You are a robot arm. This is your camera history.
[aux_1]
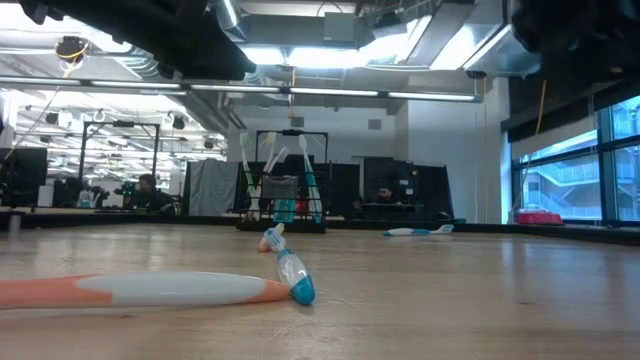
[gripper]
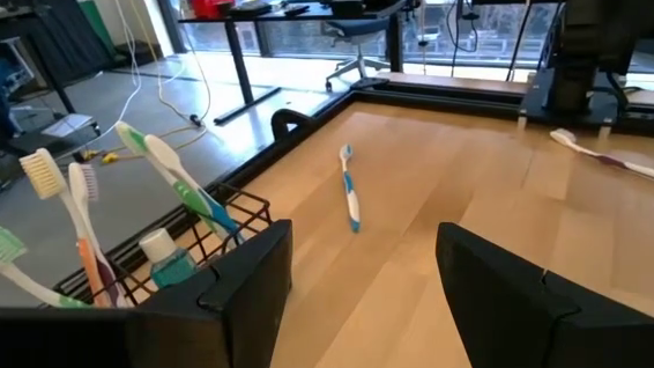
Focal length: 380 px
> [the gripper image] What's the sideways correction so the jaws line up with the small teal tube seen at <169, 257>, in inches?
left by 5.5 inches
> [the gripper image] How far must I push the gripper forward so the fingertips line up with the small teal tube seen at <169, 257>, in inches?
6.4 inches
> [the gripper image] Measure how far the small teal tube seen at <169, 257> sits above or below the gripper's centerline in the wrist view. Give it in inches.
down by 4.4 inches
